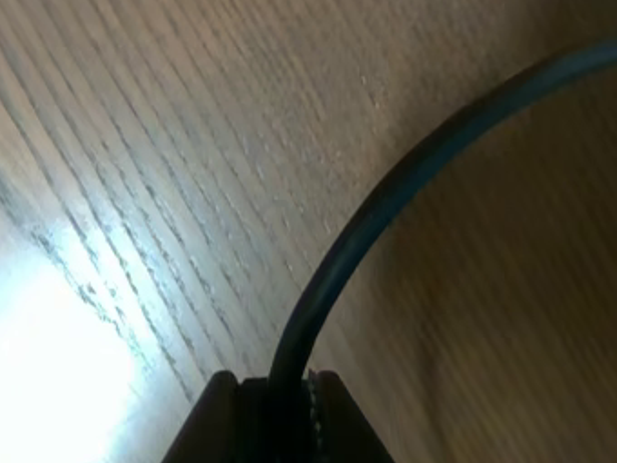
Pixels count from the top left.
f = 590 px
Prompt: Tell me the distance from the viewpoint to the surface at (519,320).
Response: 0.183 meters

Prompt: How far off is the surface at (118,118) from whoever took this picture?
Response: 0.172 meters

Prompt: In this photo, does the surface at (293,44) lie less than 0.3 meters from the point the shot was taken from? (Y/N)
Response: Y

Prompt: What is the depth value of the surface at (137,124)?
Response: 0.172 meters

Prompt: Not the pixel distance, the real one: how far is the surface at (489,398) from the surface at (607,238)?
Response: 0.060 meters

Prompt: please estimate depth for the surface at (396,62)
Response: 0.172 meters

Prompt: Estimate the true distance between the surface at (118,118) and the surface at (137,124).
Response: 0.006 meters

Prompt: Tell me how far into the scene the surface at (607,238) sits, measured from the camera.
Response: 0.180 meters

